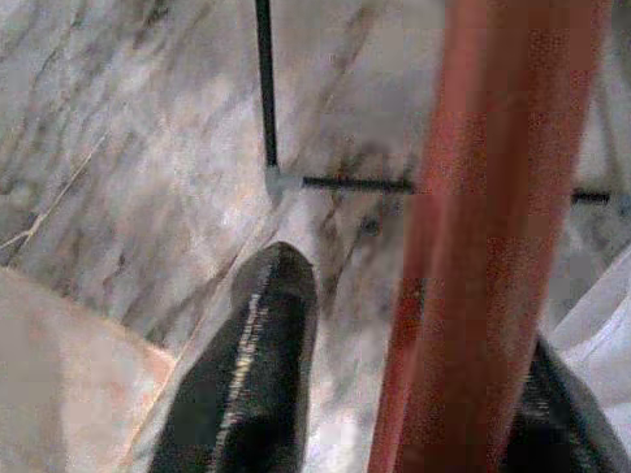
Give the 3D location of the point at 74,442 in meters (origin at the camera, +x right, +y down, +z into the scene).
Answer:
(-0.325, 0.279, 0.706)

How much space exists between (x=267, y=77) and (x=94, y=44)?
0.443 meters

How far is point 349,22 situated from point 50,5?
54.5 centimetres

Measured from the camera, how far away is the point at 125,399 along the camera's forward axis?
72.4 centimetres

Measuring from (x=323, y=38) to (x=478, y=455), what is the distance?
95.6 centimetres

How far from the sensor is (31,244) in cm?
81.0

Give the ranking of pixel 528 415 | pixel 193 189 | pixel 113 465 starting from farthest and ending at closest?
1. pixel 193 189
2. pixel 113 465
3. pixel 528 415

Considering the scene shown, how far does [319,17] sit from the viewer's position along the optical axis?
0.957 metres

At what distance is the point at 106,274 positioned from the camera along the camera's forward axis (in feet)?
2.592

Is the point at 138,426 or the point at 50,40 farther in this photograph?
the point at 50,40

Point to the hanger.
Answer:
(502, 233)

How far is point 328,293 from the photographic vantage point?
772mm

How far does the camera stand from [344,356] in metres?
0.739

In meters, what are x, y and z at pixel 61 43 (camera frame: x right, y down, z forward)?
(-0.448, -0.340, 0.943)

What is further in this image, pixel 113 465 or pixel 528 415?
pixel 113 465

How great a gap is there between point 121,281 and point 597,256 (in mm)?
717

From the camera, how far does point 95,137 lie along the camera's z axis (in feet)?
2.867

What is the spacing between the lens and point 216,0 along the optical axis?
0.973m
